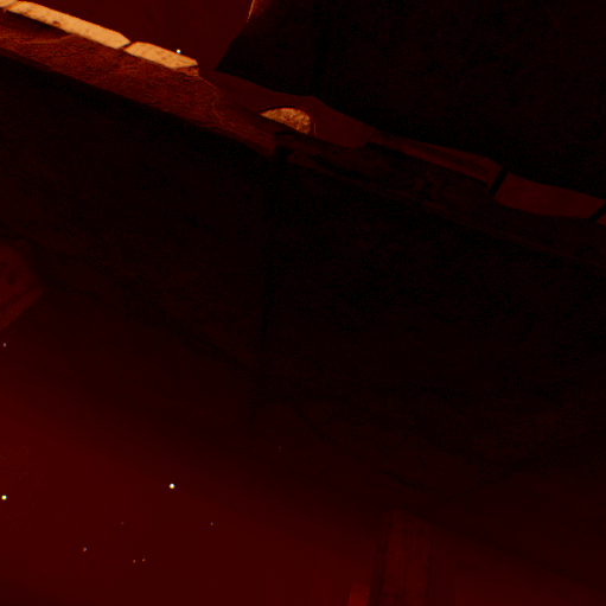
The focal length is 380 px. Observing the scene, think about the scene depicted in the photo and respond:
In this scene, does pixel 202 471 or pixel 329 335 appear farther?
pixel 202 471

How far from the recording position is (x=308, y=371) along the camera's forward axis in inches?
124

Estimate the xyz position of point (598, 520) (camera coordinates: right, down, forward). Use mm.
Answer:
(2850, 2094, 3576)

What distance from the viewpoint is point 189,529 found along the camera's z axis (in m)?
8.90

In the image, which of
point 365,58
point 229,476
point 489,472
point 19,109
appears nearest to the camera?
point 365,58

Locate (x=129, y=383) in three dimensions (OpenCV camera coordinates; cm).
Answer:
(-233, 109, 519)

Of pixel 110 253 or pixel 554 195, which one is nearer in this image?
pixel 110 253

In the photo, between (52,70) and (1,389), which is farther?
(1,389)

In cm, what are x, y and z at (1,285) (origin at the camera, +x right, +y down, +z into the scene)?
(-259, -15, 335)

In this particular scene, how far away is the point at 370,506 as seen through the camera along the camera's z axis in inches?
219

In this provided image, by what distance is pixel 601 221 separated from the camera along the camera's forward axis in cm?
453

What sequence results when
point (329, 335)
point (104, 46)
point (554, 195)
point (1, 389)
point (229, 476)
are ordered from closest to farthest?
1. point (104, 46)
2. point (329, 335)
3. point (554, 195)
4. point (229, 476)
5. point (1, 389)

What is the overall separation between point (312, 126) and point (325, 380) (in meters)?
1.96

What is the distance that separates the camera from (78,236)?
2608 mm

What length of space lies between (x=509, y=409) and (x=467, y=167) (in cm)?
204

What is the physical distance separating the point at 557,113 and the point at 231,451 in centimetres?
564

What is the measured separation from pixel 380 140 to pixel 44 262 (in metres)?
3.34

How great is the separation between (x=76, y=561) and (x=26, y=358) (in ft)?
17.5

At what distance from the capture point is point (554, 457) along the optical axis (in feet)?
9.95

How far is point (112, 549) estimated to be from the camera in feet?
27.7

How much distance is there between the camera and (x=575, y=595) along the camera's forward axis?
4932 millimetres

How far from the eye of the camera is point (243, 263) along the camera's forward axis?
7.07ft

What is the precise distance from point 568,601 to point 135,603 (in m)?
7.96
